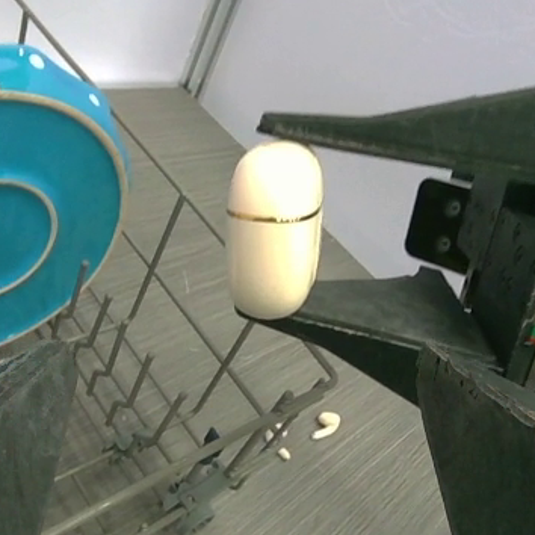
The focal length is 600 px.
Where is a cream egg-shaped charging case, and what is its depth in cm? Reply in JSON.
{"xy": [274, 235], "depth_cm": 13.9}
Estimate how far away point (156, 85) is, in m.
0.831
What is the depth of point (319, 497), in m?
0.454
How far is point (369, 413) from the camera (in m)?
0.539
